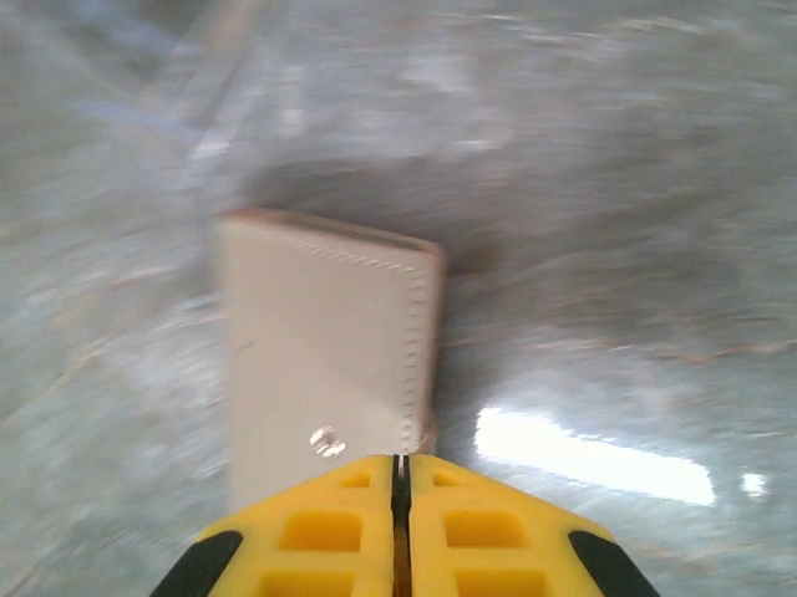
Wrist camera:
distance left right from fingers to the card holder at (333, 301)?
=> 1.8 centimetres to the left
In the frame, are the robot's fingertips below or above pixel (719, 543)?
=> above
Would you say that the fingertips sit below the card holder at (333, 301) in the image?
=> yes
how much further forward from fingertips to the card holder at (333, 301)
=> 4.2 centimetres
